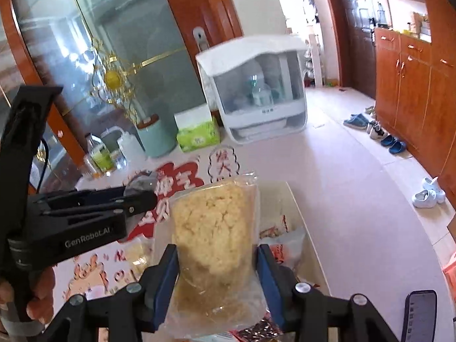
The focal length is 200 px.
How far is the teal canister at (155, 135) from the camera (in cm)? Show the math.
True span ≈ 10.8 cm
Edges: (141, 143), (169, 129)
Apparent span = √((169 - 141)² + (143 - 129)²) = 31 px
Distance = focal length × true span / apparent span = 200 × 10.8 / 31 = 69.7 cm
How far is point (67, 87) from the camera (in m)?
0.557
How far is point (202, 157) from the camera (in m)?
0.610
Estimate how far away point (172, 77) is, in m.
0.609
